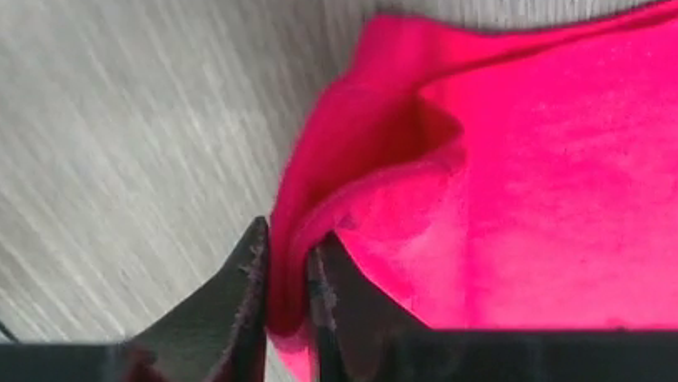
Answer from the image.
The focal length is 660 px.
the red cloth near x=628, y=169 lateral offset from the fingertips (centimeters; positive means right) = +10.4
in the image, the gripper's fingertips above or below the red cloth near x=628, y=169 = below
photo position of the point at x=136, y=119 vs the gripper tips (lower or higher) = higher
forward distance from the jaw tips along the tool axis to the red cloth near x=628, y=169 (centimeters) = 4.3
